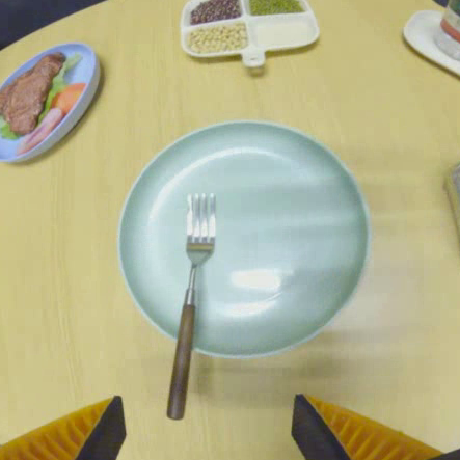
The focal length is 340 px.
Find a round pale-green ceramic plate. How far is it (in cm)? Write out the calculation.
Location: (291, 220)
Edge pixels: (117, 240), (369, 240)
Size in the image = 369 - 117 = 252 px
Real size ≈ 20.6 cm
Distance from the camera = focal length × real size / size in the image = 340 × 20.6 / 252 = 27.8 cm
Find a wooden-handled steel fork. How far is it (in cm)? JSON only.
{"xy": [187, 303], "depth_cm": 26.0}
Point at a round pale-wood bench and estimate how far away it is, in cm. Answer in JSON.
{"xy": [31, 293], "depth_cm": 32.6}
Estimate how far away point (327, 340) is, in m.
0.25
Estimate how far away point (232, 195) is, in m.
0.28
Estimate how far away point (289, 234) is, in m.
0.27
